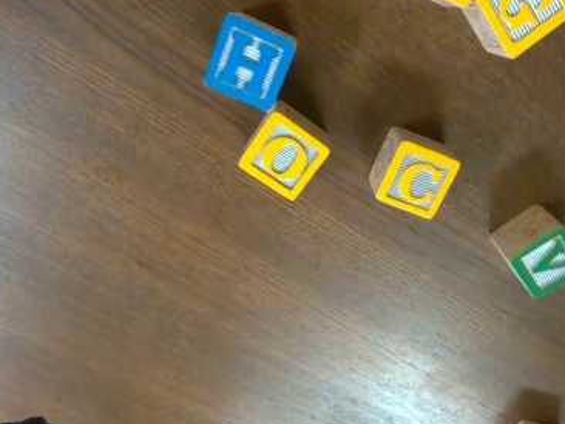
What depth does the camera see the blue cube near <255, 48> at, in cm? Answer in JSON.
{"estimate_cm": 20}
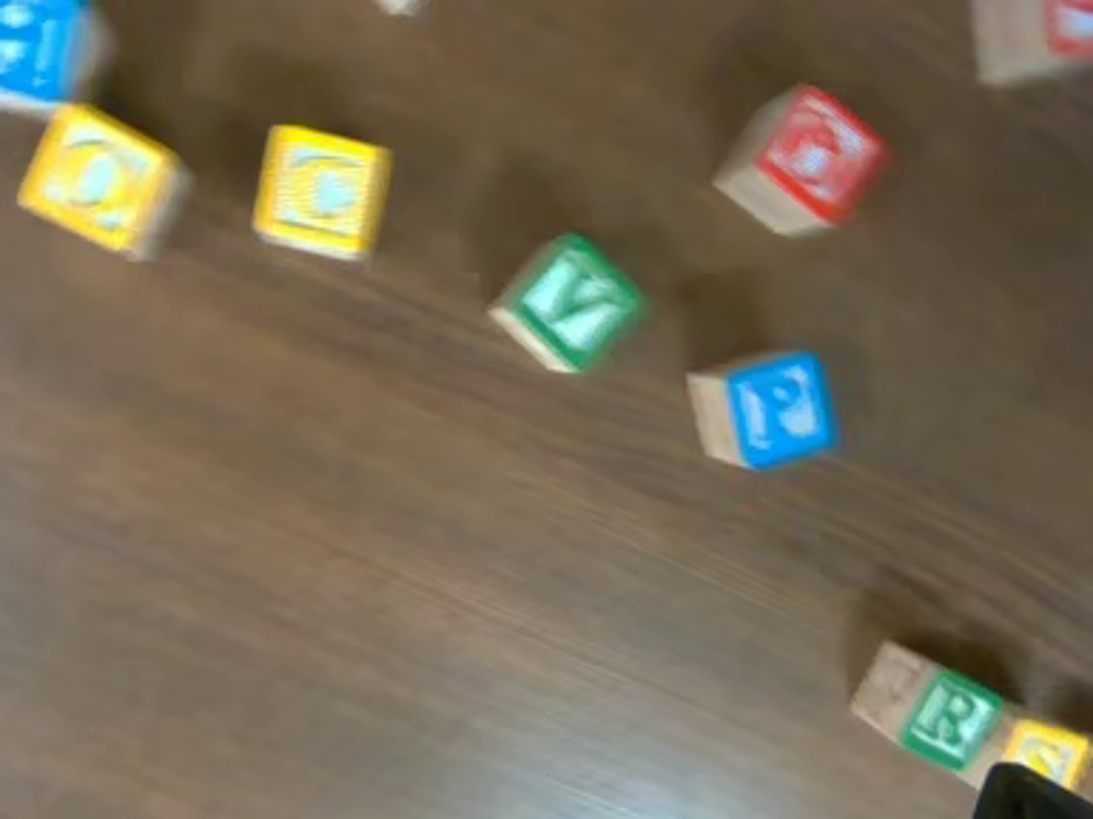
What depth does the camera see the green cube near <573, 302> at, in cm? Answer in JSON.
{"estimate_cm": 28}
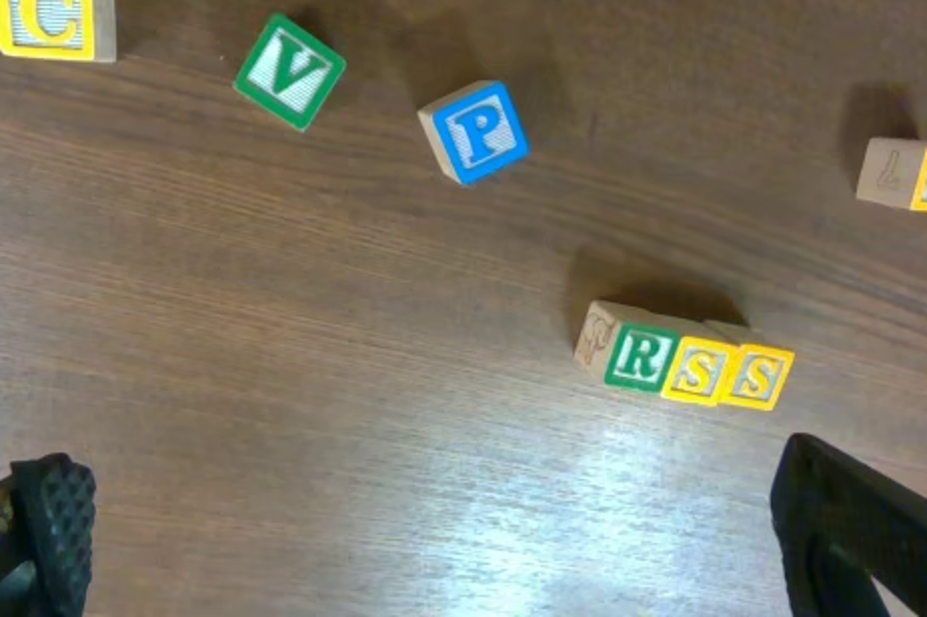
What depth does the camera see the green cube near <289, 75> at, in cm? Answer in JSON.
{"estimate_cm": 23}
